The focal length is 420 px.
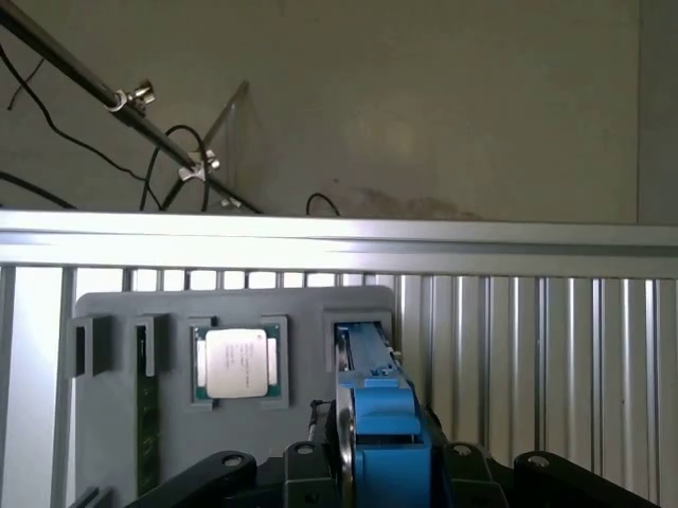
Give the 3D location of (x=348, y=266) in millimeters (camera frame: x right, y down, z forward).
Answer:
(7, 5, 284)

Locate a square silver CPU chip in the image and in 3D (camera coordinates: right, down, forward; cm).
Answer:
[234,361], at (-6.4, 6.3, 25.7)

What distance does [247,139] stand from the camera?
1138mm

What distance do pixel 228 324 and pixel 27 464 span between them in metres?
0.158

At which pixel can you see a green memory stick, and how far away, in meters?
[148, 423], 0.262 meters

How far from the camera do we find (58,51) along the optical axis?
351mm

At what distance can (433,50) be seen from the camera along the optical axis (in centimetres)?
119.6

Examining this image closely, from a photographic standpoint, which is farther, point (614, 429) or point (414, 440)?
point (614, 429)

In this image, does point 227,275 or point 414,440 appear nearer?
point 414,440

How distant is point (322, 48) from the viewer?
1.175 meters

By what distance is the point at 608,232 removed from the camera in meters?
0.293

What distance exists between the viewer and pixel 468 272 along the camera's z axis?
0.943 feet

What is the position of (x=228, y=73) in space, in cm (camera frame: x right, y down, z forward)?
(-30.6, -51.6, 115.3)

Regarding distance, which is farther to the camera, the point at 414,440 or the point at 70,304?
the point at 70,304

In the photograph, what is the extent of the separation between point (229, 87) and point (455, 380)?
109.8 centimetres

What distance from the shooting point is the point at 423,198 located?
1.160 m

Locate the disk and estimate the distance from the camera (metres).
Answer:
(380, 414), 0.110 metres

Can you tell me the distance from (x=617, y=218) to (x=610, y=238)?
42.48 inches

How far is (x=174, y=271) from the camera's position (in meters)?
0.279

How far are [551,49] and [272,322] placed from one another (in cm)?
133.4
